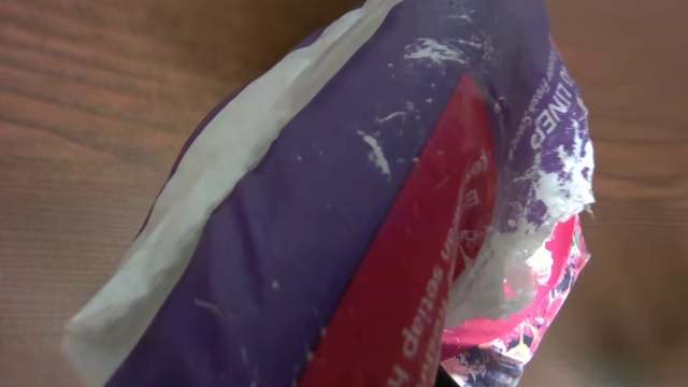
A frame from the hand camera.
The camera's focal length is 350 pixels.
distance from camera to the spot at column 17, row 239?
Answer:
17.9 cm from the camera.
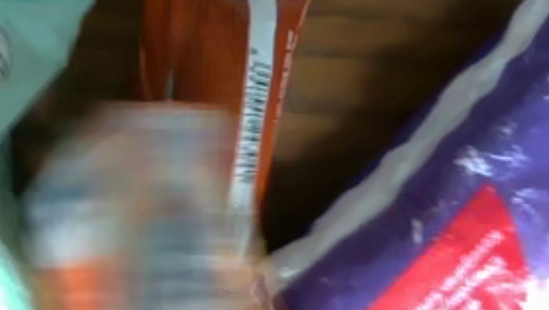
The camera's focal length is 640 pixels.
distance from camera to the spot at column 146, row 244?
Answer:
13.6 cm from the camera.
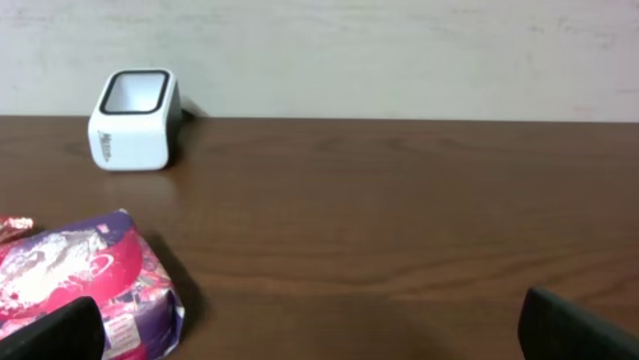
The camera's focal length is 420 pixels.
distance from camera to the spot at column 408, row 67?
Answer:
56.0 cm from the camera.
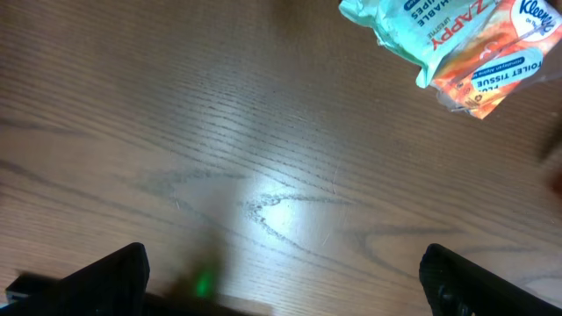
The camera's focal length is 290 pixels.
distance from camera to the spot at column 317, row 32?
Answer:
20.9 cm from the camera.
